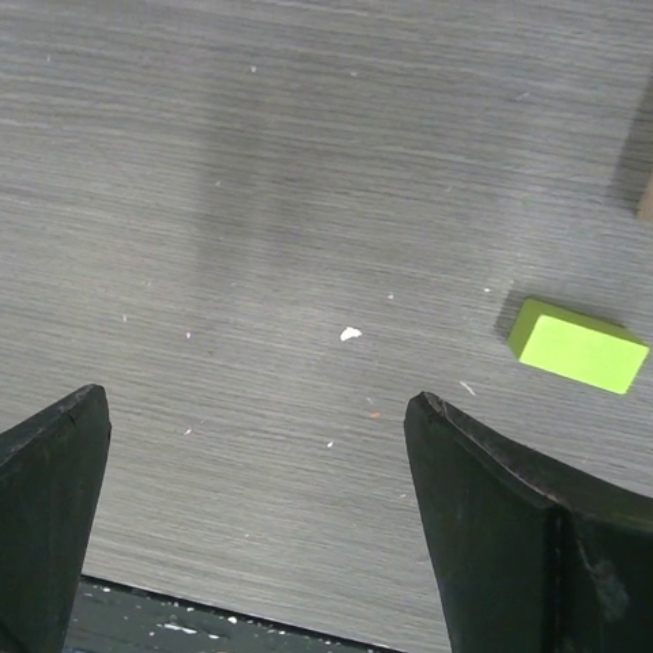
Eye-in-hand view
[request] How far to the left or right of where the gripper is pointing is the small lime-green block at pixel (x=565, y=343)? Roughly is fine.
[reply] Right 0.13 m
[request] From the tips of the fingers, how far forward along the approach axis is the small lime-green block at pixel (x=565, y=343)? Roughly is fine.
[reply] 0.08 m
